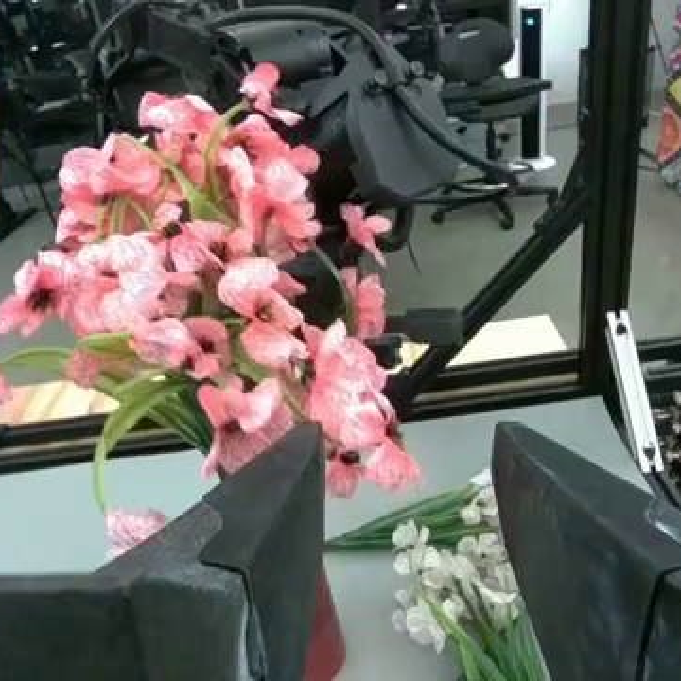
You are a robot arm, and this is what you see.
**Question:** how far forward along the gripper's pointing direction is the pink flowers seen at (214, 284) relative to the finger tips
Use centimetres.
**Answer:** 10.4

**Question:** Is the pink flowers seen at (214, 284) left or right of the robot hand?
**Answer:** left

